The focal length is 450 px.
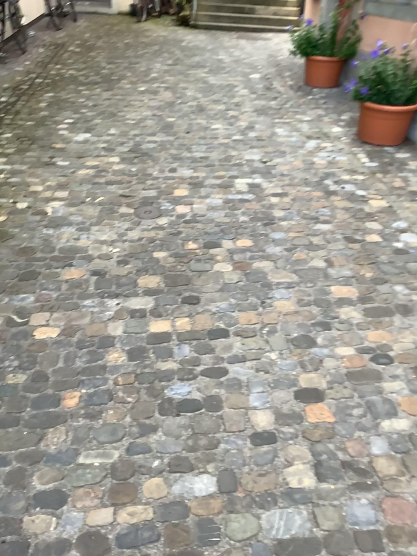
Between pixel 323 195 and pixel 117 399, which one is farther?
pixel 323 195

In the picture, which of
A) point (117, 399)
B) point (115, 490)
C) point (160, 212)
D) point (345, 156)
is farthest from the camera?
point (345, 156)

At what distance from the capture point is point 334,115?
4824mm

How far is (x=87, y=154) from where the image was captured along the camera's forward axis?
3803 mm

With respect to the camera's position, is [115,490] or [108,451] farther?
[108,451]

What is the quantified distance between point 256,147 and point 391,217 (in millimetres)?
1442

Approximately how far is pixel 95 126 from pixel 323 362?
339cm

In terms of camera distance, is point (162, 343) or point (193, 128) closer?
point (162, 343)

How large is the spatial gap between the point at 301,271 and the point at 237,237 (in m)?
0.49

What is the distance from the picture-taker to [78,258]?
258 cm

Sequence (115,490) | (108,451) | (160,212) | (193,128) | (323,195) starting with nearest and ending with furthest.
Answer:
(115,490) → (108,451) → (160,212) → (323,195) → (193,128)

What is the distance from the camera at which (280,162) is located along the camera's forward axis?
12.3ft

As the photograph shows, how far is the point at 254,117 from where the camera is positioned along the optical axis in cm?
468

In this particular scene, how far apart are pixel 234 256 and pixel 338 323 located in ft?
2.41

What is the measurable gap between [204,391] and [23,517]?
0.76 meters

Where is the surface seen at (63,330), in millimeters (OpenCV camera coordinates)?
(-671, 270, 2109)

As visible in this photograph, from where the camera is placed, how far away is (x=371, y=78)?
13.1ft

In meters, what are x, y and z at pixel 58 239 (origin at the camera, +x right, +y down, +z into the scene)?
(-0.90, -0.20, 2.74)

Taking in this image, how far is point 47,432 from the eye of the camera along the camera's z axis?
5.50 ft

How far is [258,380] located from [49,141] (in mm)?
3139

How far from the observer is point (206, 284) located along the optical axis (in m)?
2.41

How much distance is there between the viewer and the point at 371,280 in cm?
246

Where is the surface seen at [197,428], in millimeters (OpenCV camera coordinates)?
(-38, 585, 1705)
